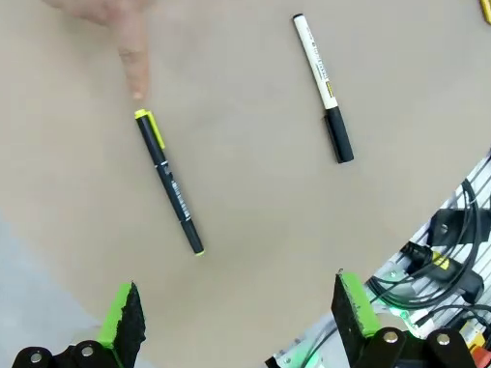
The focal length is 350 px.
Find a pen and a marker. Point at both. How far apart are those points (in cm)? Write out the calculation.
Pen: pixel (168, 182), depth ≈ 28.6 cm
Marker: pixel (322, 88), depth ≈ 29.0 cm
Difference in the image plane ≈ 15.4 cm
Depth difference = 29.0 - 28.6 = 0.4 cm
Straight-line distance = √(difference in the image plane² + depth difference²) = √(15.4² + 0.4²) = 15.4 cm
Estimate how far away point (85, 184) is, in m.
0.29
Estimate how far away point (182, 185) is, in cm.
29.8
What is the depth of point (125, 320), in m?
0.12
